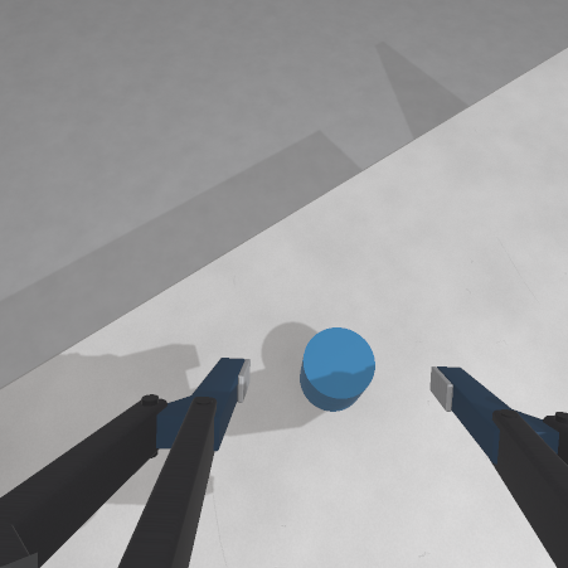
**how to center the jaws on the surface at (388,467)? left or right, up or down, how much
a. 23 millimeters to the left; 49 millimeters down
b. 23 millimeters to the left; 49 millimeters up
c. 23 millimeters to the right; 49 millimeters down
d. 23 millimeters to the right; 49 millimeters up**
c

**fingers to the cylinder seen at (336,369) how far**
14 millimeters

